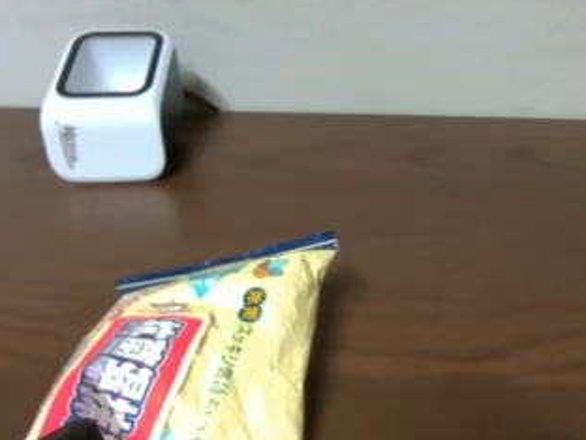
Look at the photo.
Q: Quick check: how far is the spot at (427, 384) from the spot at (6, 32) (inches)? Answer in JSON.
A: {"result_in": 20.5}
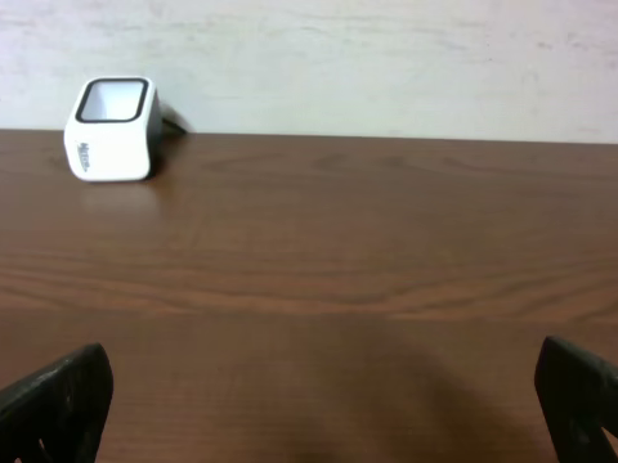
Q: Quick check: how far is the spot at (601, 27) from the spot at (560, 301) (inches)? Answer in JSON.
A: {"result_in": 15.3}
